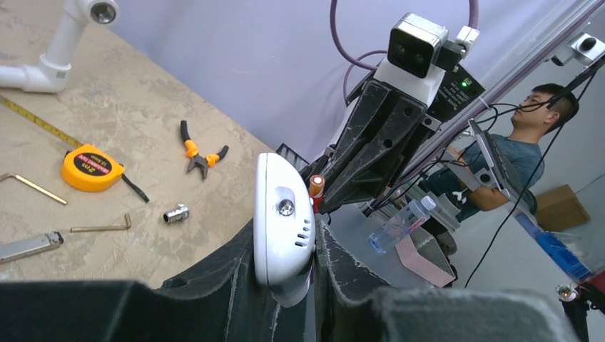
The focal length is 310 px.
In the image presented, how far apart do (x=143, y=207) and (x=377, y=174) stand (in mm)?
308

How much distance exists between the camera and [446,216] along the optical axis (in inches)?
55.58

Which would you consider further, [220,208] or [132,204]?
[220,208]

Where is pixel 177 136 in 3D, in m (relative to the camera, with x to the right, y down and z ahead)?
(-0.238, -0.068, 0.559)

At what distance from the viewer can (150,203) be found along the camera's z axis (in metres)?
0.413

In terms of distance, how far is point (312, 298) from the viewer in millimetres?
491

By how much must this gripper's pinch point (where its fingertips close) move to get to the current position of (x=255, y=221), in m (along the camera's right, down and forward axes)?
(-0.008, -0.009, -0.051)

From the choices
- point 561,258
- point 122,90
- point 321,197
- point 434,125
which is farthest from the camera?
point 561,258

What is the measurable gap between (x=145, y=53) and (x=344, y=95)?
501 millimetres

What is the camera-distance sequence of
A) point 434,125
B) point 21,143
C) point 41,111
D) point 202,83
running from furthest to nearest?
point 202,83 > point 41,111 > point 21,143 > point 434,125

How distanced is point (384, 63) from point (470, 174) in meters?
0.671

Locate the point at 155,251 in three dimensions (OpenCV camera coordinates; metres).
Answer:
(-0.184, 0.094, 0.368)

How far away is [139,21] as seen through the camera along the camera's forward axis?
709mm

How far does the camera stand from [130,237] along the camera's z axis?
0.359 meters

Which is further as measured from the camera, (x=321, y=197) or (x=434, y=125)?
(x=434, y=125)

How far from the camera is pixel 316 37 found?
71.2cm

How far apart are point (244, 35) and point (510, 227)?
295.0cm

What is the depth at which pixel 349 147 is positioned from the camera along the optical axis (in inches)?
10.43

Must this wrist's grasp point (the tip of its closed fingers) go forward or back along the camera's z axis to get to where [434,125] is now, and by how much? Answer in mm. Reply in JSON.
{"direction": "forward", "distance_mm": 121}

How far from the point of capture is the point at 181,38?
0.724m

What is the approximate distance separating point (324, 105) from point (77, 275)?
2.047 ft

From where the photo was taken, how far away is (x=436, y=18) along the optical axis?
69.4 centimetres

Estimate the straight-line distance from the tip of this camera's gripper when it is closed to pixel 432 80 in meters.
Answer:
0.203

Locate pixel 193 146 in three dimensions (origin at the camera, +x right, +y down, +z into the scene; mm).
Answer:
(-202, -48, 543)

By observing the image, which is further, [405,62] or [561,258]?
[561,258]

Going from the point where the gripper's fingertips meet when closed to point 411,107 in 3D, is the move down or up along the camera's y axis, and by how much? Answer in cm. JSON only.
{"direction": "up", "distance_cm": 8.0}

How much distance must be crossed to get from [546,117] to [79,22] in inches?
67.74
